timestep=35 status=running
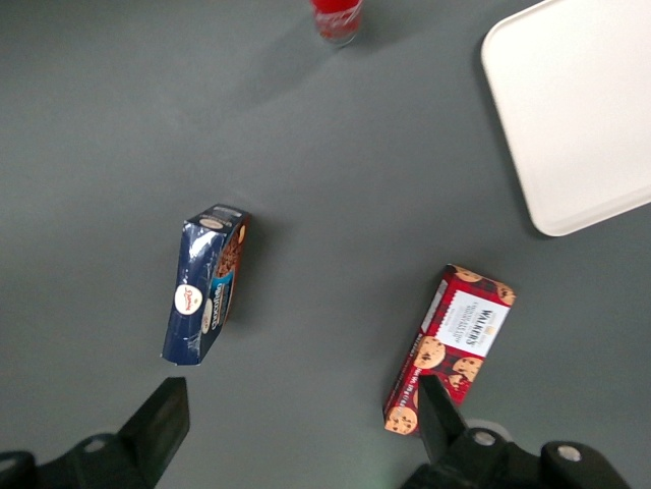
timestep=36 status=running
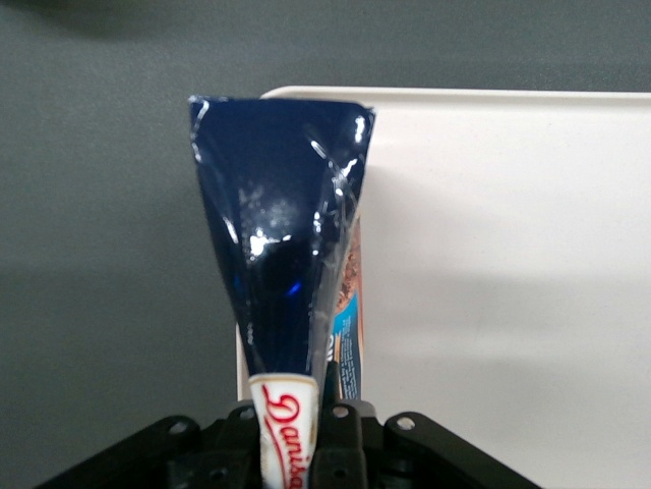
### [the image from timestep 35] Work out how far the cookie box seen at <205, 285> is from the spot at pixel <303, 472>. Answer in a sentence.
The estimated distance from the spot at pixel <303, 472> to the cookie box seen at <205, 285> is 35.3 cm.

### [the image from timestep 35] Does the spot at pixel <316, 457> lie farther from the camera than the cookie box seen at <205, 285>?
Yes.

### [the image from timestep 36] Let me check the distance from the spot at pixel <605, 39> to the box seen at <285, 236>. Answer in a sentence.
Measured in 3D, the distance from the spot at pixel <605, 39> to the box seen at <285, 236> is 23.6 cm.

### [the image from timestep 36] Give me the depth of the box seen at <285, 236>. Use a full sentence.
The camera's distance to the box seen at <285, 236> comes out to 8.3 cm.

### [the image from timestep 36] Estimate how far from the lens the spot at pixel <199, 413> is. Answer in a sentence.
The camera is separated from the spot at pixel <199, 413> by 25.0 cm.

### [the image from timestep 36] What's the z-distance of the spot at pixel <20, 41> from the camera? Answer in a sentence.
The spot at pixel <20, 41> is at a depth of 21.9 cm.

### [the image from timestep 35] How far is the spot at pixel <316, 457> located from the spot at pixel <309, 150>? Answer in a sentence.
A string stretched from the spot at pixel <316, 457> to the spot at pixel <309, 150> would measure 43.0 cm.

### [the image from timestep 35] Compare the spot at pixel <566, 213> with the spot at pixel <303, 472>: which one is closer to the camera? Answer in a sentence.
Between the spot at pixel <303, 472> and the spot at pixel <566, 213>, the nearer to the camera turns out to be the spot at pixel <566, 213>.

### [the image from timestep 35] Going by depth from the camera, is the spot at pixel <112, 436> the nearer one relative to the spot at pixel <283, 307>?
Yes.

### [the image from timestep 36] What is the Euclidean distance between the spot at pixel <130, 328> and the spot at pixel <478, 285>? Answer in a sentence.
distance from the spot at pixel <130, 328> to the spot at pixel <478, 285> is roughly 21.3 cm

